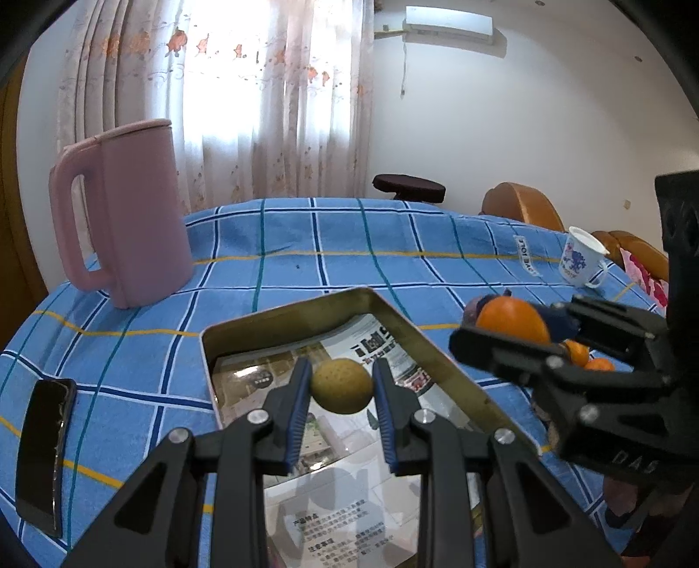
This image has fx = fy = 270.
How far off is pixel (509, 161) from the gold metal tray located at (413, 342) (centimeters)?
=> Looks like 257.8 centimeters.
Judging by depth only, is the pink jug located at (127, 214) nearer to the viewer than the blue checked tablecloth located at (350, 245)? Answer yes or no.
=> yes
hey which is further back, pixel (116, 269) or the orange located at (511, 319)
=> The farther one is pixel (116, 269).
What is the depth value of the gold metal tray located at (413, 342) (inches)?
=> It's about 7.9 inches away.
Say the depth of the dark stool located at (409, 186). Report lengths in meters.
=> Estimated at 1.889 meters.
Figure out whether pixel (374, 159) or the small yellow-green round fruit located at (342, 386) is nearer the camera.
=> It looks like the small yellow-green round fruit located at (342, 386) is nearer.
